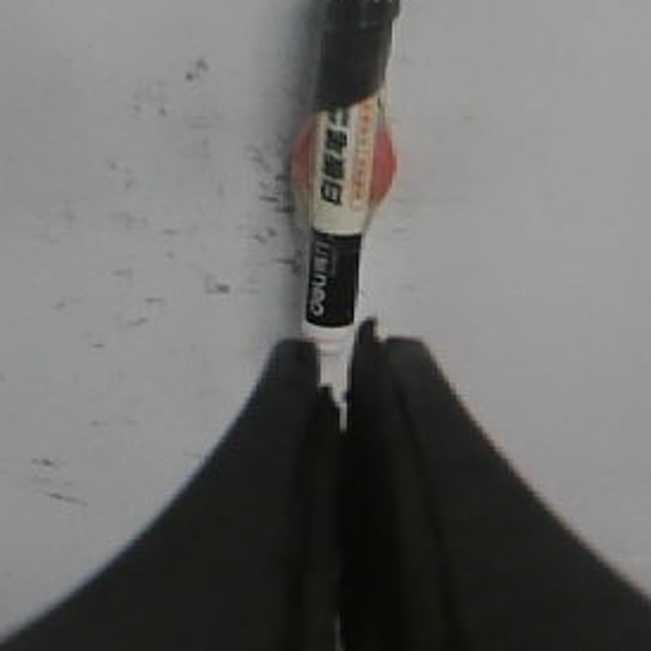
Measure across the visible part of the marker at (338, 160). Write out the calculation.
Real span ≈ 2.8 cm
Endpoints: (293, 159), (393, 162)
Span in pixels = √((393 − 293)² + (162 − 159)²) = 100 px
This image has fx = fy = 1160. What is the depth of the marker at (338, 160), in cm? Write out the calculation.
Depth = focal length × real span ÷ span in pixels = 1160 × 2.8 ÷ 100 = 32.5 cm
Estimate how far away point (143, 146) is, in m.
0.337
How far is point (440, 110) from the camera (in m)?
0.334
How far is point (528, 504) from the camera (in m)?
0.086
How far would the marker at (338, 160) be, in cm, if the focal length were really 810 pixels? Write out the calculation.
Depth = focal length × real span ÷ span in pixels = 810 × 2.8 ÷ 100 = 22.7 cm
